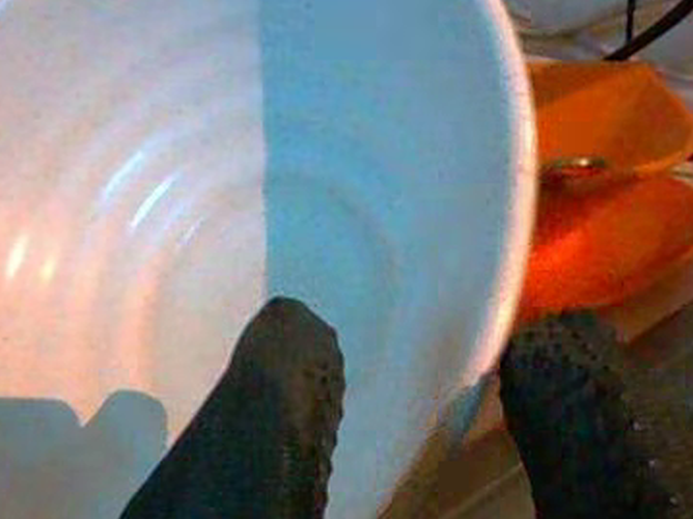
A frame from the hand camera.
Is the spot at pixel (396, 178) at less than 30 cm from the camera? Yes.
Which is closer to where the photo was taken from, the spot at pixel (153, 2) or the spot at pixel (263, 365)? The spot at pixel (263, 365).
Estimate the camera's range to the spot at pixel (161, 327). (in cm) 19.2 cm.
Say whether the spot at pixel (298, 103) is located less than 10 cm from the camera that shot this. No.
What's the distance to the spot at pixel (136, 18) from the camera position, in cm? 18.5 cm.
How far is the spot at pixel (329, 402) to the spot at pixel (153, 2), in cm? 13.2 cm.
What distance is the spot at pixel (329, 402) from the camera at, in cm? 8.3 cm.
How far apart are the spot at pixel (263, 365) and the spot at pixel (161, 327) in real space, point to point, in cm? 11.5 cm.
